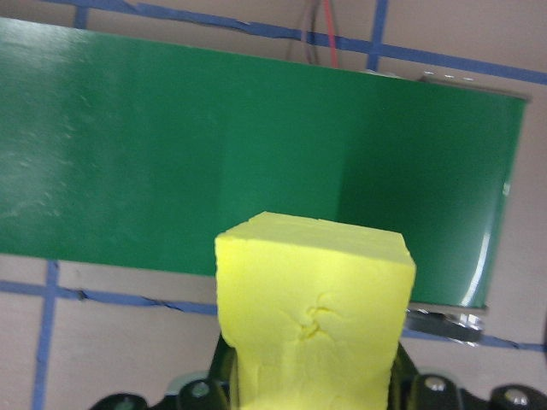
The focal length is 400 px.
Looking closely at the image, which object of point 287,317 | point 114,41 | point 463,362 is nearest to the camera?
point 287,317

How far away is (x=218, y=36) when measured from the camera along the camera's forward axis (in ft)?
1.052

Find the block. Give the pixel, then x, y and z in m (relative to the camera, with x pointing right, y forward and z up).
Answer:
[312,317], at (0.011, 0.126, -0.036)

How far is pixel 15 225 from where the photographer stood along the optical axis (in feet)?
0.844

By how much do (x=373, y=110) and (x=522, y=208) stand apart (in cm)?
19.0

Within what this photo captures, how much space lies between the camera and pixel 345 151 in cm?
26.5

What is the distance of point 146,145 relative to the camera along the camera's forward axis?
10.20 inches

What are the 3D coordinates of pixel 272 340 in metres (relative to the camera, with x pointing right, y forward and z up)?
(-0.002, 0.129, -0.044)

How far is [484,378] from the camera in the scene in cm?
36.6

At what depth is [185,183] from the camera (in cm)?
26.3

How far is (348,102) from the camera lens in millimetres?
261

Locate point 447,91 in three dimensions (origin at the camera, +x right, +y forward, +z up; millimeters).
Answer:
(113, 262, 75)

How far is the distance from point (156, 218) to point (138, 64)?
3.93 inches

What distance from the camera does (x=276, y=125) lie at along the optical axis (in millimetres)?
262

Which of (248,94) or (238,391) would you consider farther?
(248,94)

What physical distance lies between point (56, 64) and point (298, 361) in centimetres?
23.6

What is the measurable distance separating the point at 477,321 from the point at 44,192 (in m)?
0.311

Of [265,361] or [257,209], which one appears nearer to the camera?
[265,361]
